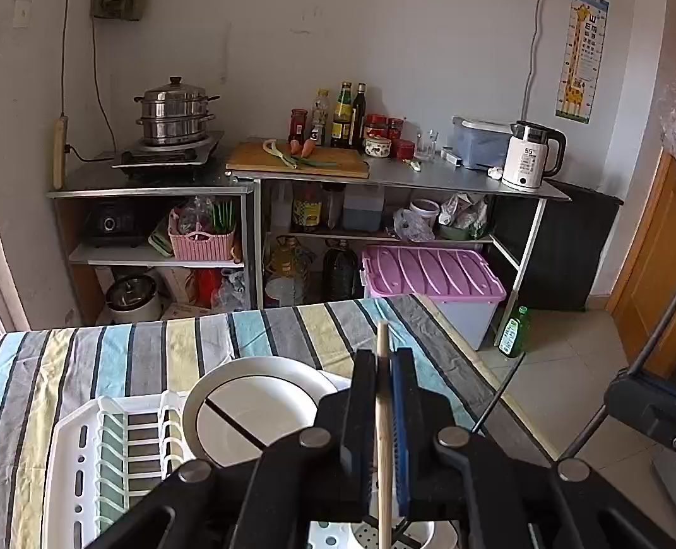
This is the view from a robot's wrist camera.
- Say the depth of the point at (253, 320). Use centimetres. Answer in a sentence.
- The camera is 56.8 centimeters from the point at (253, 320).
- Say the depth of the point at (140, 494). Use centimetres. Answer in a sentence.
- The camera is 30.8 centimeters from the point at (140, 494).
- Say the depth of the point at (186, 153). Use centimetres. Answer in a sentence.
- The camera is 110.4 centimeters from the point at (186, 153).
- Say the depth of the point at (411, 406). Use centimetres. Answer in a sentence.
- The camera is 8.9 centimeters from the point at (411, 406).
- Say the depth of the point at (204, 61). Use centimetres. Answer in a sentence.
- The camera is 129.8 centimeters from the point at (204, 61).
